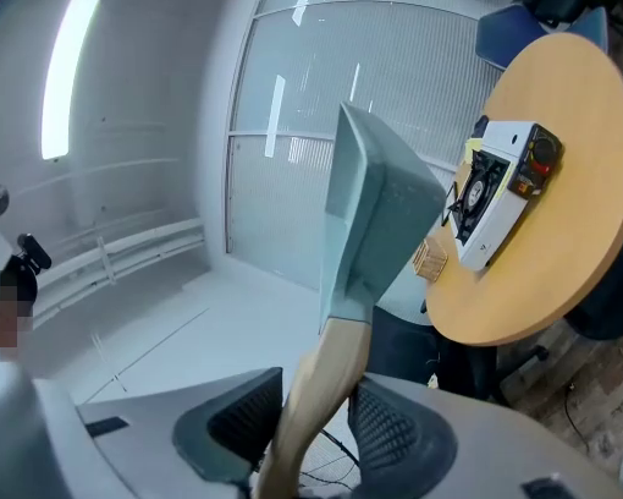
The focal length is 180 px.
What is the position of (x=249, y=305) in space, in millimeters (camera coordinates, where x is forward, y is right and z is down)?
(1462, -522, 458)

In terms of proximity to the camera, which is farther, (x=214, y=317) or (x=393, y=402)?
(x=214, y=317)

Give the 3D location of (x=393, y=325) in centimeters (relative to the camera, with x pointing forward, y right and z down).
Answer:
(110.4, 55.8, 50.6)

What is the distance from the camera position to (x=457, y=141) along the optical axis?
2.567ft

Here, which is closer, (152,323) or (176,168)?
(152,323)

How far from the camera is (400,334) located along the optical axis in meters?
1.04

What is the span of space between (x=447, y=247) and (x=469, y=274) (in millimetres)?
273

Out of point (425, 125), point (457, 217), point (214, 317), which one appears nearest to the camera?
point (457, 217)

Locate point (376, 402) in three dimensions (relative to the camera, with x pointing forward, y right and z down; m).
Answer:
(0.060, 0.028, 0.065)

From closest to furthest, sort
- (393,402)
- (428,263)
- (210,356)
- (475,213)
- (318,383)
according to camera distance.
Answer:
1. (393,402)
2. (318,383)
3. (475,213)
4. (428,263)
5. (210,356)

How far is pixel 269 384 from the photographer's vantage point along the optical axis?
0.248 feet

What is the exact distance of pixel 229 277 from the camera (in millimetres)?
1768

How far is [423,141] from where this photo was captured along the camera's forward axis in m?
0.87

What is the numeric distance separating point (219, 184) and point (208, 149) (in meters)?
0.34

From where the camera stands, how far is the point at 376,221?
71mm

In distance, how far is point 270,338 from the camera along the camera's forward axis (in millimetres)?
1212

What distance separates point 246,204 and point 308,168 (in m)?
0.61

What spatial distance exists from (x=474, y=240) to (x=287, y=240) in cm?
123.4

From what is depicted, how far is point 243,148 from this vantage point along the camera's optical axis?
4.375ft

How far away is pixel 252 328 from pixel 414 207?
1.42m

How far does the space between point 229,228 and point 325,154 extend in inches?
41.48

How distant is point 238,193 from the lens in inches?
58.09

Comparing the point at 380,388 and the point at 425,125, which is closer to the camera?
the point at 380,388
